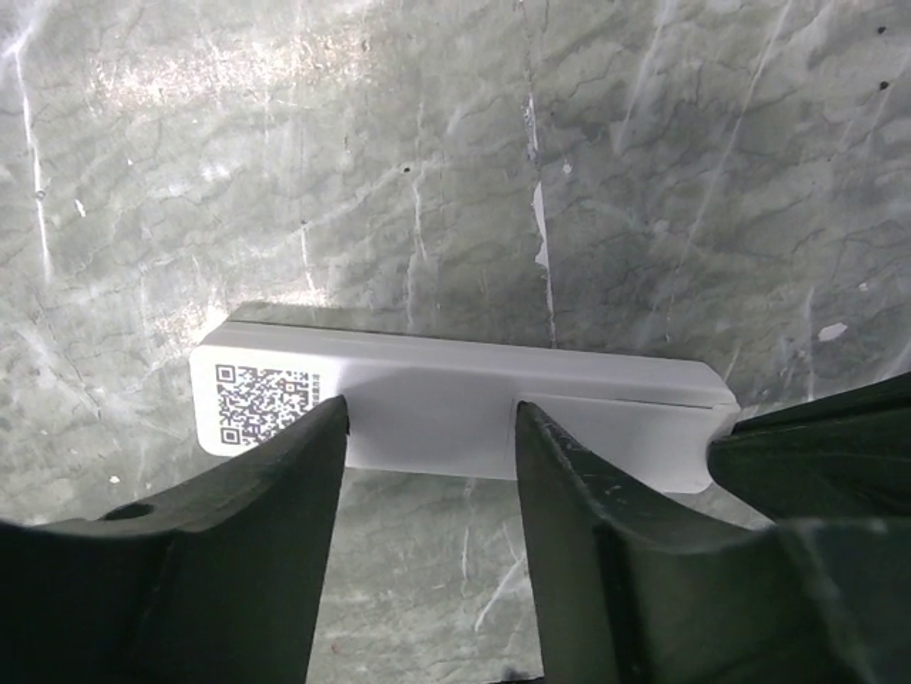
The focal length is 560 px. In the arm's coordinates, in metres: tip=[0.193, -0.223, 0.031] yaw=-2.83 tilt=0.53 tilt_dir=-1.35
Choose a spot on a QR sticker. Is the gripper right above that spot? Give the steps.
QR sticker: pixel (264, 403)
Where the gripper would land: (431, 407)
Offset right in the image ≈ -0.046 m
Offset up in the image ≈ 0.001 m
Image right, in the arm's axes = (cos(yaw), sin(yaw)) = (cos(-2.83), sin(-2.83)) = (-0.952, -0.307)
Image up, in the arm's axes = (-sin(yaw), cos(yaw)) = (0.307, -0.952)
Move = offset right * image right + offset up * image up = -0.046 * (-0.952, -0.307) + 0.001 * (0.307, -0.952) = (0.044, 0.013) m
Target = tip + move = (0.193, -0.223) + (0.044, 0.013) = (0.237, -0.210) m
Length of the move = sqrt(0.044^2 + 0.013^2) = 0.046 m
Lined up (within 0.02 m)? 0.046 >= 0.02, so no
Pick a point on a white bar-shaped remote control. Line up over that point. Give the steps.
White bar-shaped remote control: pixel (612, 422)
Where the gripper would land: (431, 407)
Offset right in the image ≈ 0.049 m
Offset up in the image ≈ -0.004 m
Image right, in the arm's axes = (cos(yaw), sin(yaw)) = (cos(-2.83), sin(-2.83)) = (-0.952, -0.307)
Image up, in the arm's axes = (-sin(yaw), cos(yaw)) = (0.307, -0.952)
Move = offset right * image right + offset up * image up = 0.049 * (-0.952, -0.307) + (-0.004) * (0.307, -0.952) = (-0.048, -0.011) m
Target = tip + move = (0.193, -0.223) + (-0.048, -0.011) = (0.145, -0.234) m
Length of the move = sqrt((-0.048)^2 + (-0.011)^2) = 0.049 m
Lined up already (within 0.02 m)? 0.049 >= 0.02, so no
